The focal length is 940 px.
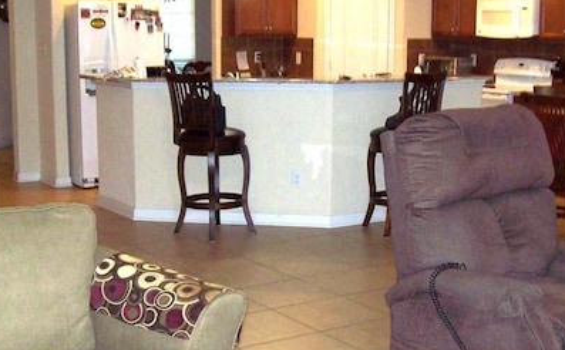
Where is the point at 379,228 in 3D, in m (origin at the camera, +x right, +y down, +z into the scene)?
(0.71, 0.39, 6.80)

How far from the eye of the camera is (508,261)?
11.8ft

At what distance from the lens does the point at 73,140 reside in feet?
28.1

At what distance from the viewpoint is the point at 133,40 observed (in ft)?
28.0

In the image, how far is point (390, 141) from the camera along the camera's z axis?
11.6 ft

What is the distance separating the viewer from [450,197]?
11.3 feet

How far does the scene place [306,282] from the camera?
5.38m

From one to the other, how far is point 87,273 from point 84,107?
556cm

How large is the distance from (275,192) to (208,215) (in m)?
0.52

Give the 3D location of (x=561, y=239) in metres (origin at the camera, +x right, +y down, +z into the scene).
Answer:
(1.93, 0.45, 6.41)

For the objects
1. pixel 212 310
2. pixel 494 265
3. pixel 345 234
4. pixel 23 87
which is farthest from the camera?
pixel 23 87

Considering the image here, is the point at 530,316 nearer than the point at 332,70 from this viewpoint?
Yes

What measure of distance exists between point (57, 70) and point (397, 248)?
5646 mm

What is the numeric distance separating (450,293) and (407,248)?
0.28 m

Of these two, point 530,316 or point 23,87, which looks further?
point 23,87

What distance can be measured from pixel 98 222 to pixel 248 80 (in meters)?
1.53

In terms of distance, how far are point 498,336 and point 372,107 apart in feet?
12.5

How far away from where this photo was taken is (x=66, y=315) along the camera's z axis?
2924mm

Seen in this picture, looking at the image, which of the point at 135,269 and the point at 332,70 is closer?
the point at 135,269

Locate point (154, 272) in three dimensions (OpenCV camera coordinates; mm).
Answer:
(-408, 311, 3010)

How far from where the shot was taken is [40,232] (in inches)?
116

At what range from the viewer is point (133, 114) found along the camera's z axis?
693 cm

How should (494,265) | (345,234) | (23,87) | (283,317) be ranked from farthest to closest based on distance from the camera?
(23,87) → (345,234) → (283,317) → (494,265)
